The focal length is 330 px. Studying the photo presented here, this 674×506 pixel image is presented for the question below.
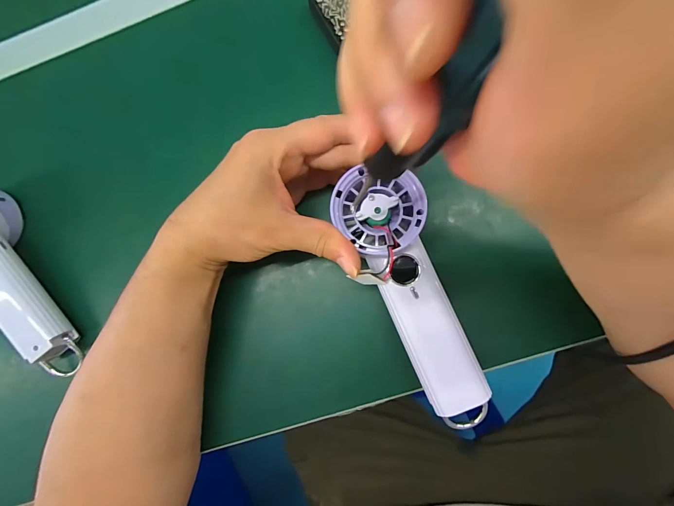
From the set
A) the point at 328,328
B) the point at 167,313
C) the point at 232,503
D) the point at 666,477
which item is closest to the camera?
the point at 167,313

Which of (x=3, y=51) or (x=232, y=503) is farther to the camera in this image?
(x=232, y=503)

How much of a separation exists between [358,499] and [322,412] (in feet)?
0.727

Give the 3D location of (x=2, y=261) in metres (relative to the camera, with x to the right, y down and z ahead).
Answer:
(-0.291, 0.007, 0.288)

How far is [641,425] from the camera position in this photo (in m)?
0.377

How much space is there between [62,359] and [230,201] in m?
0.249

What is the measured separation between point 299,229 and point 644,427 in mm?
456

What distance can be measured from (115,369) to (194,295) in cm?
6.4

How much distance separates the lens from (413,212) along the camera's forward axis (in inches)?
8.85

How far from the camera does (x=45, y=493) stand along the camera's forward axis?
0.211m

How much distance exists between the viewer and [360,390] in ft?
0.871

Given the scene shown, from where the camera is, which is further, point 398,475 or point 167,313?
point 398,475

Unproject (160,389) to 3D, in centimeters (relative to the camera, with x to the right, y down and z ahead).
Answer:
(-11.8, 9.1, 22.1)

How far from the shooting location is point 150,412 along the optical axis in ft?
0.717

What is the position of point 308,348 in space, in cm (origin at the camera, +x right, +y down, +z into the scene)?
(-2.4, 8.0, 27.9)

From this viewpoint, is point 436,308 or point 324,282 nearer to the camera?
point 436,308

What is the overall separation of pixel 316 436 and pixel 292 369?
0.188 metres

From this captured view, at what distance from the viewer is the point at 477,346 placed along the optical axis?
0.866 feet

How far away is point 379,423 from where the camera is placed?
0.413m

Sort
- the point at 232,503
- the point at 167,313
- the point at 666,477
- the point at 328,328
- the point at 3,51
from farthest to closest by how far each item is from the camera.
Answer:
the point at 232,503 → the point at 666,477 → the point at 3,51 → the point at 328,328 → the point at 167,313

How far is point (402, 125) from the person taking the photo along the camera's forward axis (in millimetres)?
85

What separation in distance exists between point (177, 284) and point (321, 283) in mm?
110

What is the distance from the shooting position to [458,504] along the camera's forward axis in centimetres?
38.2
